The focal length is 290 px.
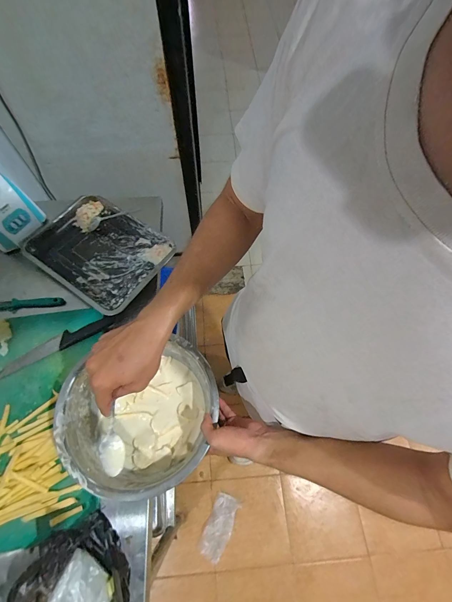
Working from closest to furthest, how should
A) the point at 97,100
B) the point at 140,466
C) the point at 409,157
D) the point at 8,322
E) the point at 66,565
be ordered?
the point at 409,157 → the point at 66,565 → the point at 140,466 → the point at 8,322 → the point at 97,100

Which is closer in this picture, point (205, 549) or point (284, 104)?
point (284, 104)

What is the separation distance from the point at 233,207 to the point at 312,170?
0.202 metres

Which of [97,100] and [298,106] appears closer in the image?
[298,106]

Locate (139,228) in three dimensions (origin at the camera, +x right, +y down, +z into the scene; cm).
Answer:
(-23.2, -19.6, 77.2)

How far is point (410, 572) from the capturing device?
1102 millimetres

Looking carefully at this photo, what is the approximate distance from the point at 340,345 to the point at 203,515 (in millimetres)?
1243

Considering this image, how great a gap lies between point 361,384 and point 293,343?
3.10 inches

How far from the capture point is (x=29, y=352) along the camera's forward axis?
62.7cm

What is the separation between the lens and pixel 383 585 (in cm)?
107.9

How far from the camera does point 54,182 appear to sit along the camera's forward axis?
1.060 metres

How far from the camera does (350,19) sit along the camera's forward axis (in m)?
0.186

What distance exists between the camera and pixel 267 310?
33.4cm

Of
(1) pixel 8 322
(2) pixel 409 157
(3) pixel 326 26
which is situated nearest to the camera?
(2) pixel 409 157

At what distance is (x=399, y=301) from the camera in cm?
18.0

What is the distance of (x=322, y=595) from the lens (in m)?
1.054

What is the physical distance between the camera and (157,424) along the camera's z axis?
1.884ft

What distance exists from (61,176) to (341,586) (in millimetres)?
1841

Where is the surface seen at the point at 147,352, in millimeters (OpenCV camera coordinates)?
(-99, 65, 362)

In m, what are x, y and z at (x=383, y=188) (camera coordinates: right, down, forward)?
(0.093, -0.067, 0.170)

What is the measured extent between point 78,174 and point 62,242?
1.523 ft

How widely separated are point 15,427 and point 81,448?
16.2cm

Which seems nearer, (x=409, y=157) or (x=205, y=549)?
(x=409, y=157)
